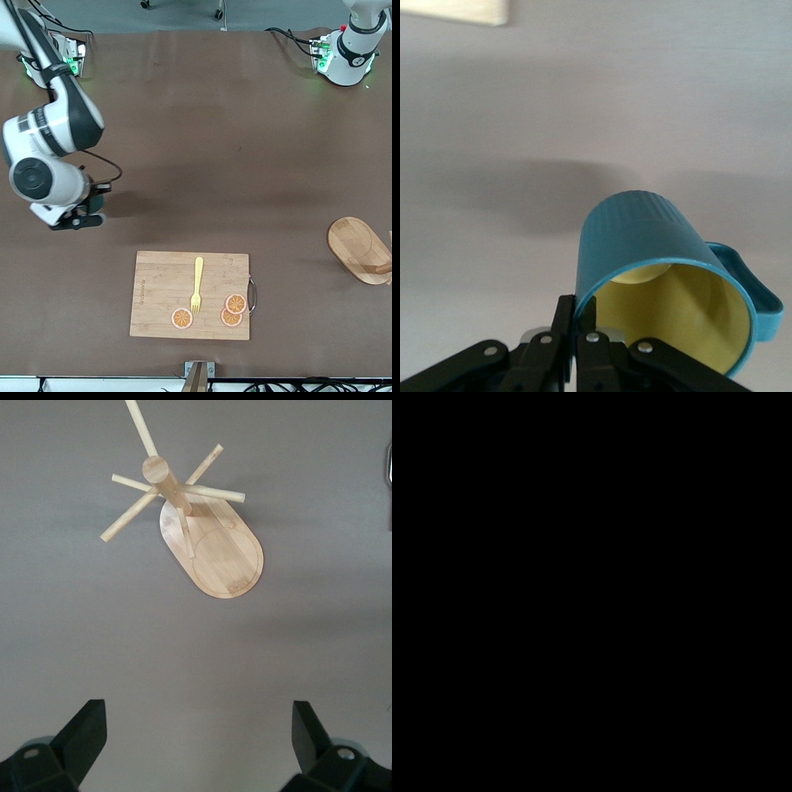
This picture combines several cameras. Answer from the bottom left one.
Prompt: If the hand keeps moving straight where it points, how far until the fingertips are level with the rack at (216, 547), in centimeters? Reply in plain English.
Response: The axial distance from the jaws to the rack at (216, 547) is 42.2 centimeters.

